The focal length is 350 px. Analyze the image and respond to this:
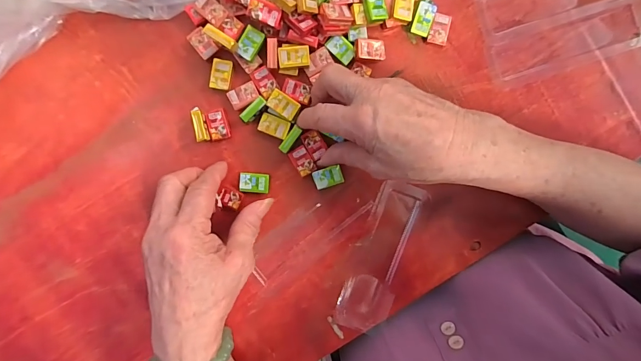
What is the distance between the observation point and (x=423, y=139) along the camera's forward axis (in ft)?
0.763

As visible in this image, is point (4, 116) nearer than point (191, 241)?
No

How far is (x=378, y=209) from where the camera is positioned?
0.312 m

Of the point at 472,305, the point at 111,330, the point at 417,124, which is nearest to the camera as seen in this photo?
the point at 417,124

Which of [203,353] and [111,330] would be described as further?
[111,330]

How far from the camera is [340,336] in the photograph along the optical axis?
1.061ft

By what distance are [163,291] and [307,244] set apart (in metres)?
0.123

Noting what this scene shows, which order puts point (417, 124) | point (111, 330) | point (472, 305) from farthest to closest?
point (111, 330), point (472, 305), point (417, 124)

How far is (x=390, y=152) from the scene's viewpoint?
24.1 centimetres

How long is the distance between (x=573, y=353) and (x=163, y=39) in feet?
1.278

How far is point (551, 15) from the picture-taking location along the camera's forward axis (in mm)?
301

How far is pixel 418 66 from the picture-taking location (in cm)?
30.4

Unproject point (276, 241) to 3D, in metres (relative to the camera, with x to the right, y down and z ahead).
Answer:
(-0.040, 0.055, 0.319)

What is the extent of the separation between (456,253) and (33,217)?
15.11 inches

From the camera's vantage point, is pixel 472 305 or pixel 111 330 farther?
pixel 111 330

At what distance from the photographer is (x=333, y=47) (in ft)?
0.967

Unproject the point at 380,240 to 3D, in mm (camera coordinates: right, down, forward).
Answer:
(55, 55, 316)

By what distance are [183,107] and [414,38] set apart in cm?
21.1

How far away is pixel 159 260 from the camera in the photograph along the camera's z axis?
0.798 feet

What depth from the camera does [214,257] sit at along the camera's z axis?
251 millimetres

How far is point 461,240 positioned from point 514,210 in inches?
2.09

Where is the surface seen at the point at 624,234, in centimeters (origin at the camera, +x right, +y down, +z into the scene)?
(23.1, 4.1, 25.8)

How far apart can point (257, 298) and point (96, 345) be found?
0.504 ft
